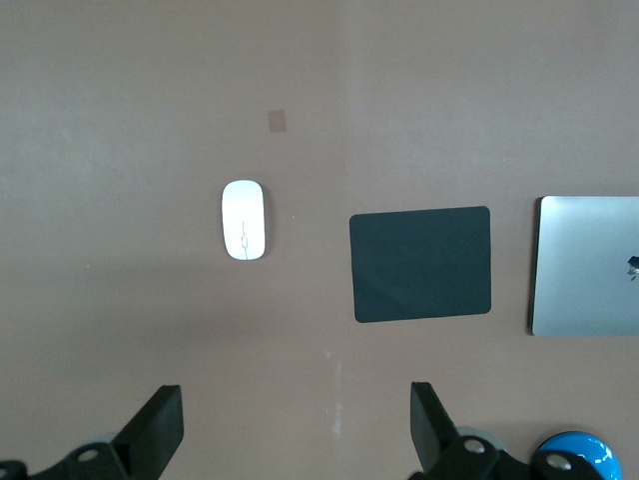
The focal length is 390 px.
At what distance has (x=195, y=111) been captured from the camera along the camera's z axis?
1.754 ft

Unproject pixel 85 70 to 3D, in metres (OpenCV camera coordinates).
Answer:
(-0.324, -0.237, 0.523)

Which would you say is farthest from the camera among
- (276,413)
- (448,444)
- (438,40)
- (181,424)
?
(276,413)

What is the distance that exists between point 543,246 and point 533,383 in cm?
21.9

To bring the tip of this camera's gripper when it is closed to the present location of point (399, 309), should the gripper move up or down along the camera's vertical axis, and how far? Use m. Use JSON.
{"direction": "down", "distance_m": 0.036}

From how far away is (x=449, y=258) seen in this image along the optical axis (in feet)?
1.88

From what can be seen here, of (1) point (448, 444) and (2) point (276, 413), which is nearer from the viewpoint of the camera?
(1) point (448, 444)

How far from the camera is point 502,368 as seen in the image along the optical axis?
0.60 m

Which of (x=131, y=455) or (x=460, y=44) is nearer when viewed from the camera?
(x=131, y=455)

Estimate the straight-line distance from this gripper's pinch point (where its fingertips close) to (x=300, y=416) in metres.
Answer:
0.49

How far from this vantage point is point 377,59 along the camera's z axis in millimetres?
529

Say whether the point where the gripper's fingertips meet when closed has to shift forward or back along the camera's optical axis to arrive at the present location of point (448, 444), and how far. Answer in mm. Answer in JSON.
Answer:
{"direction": "back", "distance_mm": 53}

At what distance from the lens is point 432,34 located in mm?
526

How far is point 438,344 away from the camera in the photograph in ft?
1.95

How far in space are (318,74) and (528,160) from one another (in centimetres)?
32.5

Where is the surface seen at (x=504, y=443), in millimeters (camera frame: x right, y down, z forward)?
(294, 321, 620)

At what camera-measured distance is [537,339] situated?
0.59 metres

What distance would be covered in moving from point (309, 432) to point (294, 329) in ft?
0.57

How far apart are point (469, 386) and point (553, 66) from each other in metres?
0.48

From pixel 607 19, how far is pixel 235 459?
84.5 cm

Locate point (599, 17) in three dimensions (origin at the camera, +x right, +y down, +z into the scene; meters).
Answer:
(0.379, -0.310, 0.527)

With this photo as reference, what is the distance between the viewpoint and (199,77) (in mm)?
528

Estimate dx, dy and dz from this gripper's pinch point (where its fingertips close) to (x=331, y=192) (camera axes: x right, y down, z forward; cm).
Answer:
(2.4, -13.6, 39.1)

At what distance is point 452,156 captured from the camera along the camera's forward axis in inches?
21.70

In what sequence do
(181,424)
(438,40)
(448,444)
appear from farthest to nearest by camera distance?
(438,40)
(181,424)
(448,444)

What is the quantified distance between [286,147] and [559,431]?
2.037ft

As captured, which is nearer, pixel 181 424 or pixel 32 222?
pixel 181 424
